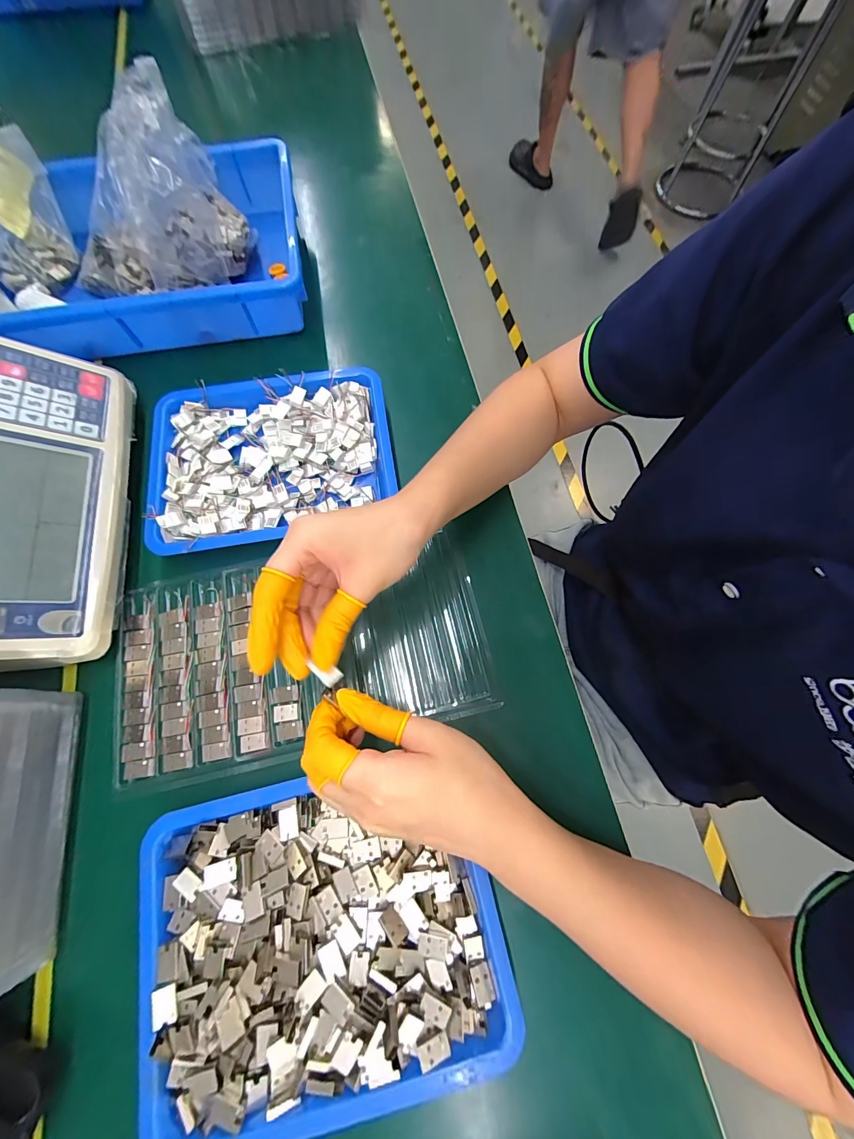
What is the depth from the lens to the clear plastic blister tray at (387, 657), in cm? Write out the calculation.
Edge pixels: (114, 691), (479, 615)
True size parallel to the image plane ≈ 31.0 cm
Size in pixels = √((479 - 114)² + (691 - 615)²) = 373 px
Focal length ≈ 390 px
Distance = focal length × true size / size in pixels = 390 × 31.0 / 373 = 32.4 cm
